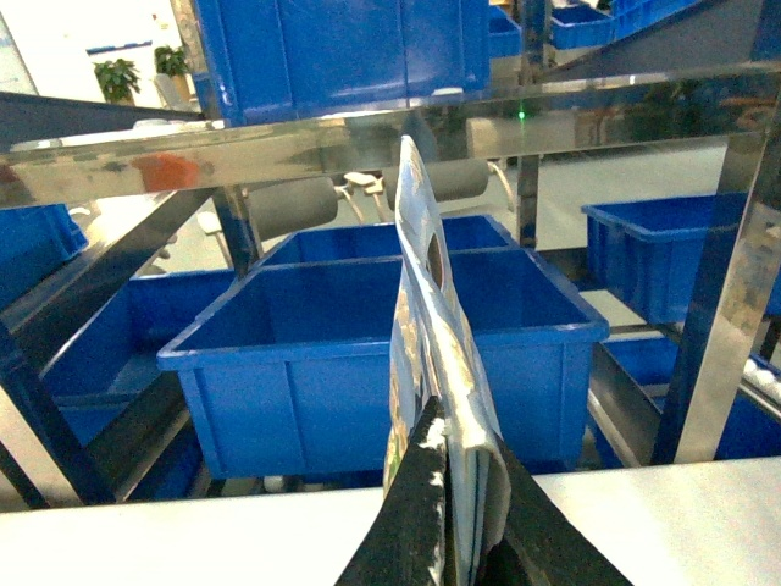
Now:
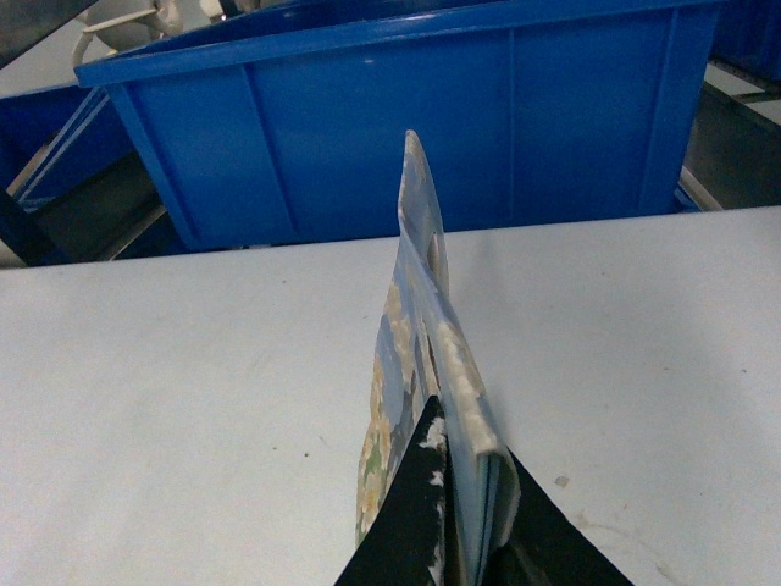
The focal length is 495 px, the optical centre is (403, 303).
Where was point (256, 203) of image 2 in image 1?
[278, 444]
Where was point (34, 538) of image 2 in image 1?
out of view
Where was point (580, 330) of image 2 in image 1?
hidden
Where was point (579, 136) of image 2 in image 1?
[514, 405]
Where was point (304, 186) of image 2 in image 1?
[317, 434]
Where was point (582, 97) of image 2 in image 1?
[514, 383]
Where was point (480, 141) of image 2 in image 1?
hidden
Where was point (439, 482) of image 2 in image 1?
on the gripper
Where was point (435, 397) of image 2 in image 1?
on the gripper
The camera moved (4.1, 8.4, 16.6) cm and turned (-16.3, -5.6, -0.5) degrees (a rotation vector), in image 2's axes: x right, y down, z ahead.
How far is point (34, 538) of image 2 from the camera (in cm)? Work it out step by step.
Same point in image 1: out of view, so can't triangulate
Depth ≈ 23.8 cm
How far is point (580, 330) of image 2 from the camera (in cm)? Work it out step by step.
Same point in image 1: hidden, so can't triangulate
Depth ≈ 28.0 cm
